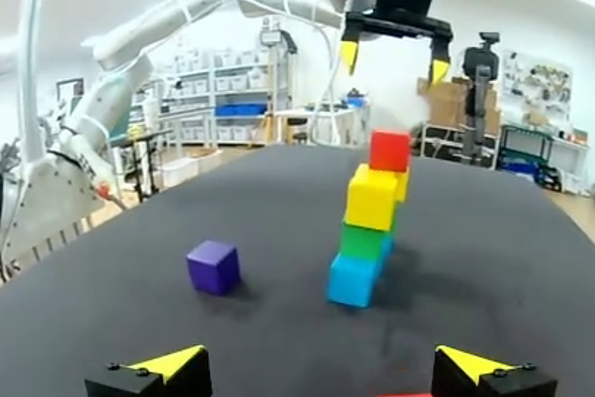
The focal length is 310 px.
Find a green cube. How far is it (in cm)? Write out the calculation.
Pixel: (360, 244)
Edge pixels: (341, 239), (382, 247)
Size in pixels = √((382 - 341)² + (247 - 239)²) = 42 px
True size ≈ 2.9 cm
Distance = focal length × true size / size in pixels = 310 × 2.9 / 42 = 21.4 cm
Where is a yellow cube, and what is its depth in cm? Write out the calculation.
Pixel: (370, 197)
Edge pixels: (349, 194), (394, 200)
Size in pixels = √((394 - 349)² + (200 - 194)²) = 45 px
True size ≈ 3.0 cm
Distance = focal length × true size / size in pixels = 310 × 3.0 / 45 = 20.7 cm
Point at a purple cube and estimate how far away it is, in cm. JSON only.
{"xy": [213, 271], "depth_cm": 21.7}
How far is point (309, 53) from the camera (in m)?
3.954
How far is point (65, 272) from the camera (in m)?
0.231
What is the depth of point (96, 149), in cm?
53.6
